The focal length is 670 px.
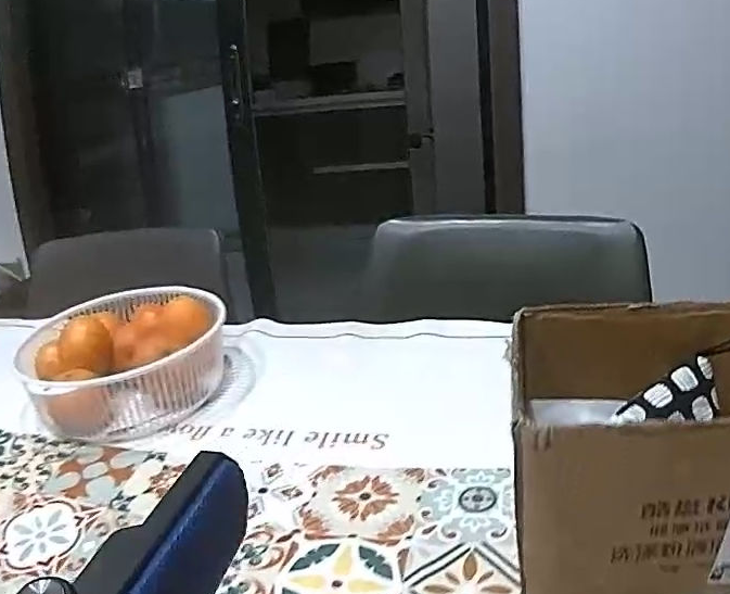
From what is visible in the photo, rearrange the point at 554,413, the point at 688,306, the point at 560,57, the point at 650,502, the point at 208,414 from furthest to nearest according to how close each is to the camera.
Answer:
the point at 560,57, the point at 208,414, the point at 554,413, the point at 688,306, the point at 650,502

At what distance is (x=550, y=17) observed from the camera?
1382 millimetres

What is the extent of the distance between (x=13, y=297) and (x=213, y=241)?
133.3 centimetres

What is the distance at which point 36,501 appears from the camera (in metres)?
0.556

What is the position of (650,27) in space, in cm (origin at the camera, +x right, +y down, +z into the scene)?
(63.0, -61.9, 133.0)

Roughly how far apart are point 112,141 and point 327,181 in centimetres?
186.8

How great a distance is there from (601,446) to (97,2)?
6.443ft

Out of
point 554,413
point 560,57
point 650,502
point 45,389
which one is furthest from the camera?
point 560,57

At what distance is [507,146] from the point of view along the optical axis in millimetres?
1530

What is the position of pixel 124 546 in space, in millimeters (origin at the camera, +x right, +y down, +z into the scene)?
(-38, 37, 91)

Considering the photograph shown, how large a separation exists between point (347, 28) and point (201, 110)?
2105mm

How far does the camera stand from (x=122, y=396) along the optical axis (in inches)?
24.65

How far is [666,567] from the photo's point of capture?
1.133 feet

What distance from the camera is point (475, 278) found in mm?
839

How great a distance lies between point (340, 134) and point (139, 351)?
3026mm

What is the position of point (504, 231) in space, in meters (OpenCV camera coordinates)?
(0.177, -0.083, 0.833)

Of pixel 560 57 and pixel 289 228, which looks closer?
pixel 560 57

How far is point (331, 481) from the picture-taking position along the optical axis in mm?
553

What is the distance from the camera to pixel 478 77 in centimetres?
156.6

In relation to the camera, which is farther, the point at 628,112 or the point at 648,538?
the point at 628,112

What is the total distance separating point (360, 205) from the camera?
366.5 centimetres

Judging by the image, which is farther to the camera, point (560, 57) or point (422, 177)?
point (422, 177)

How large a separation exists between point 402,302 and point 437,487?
1.214ft
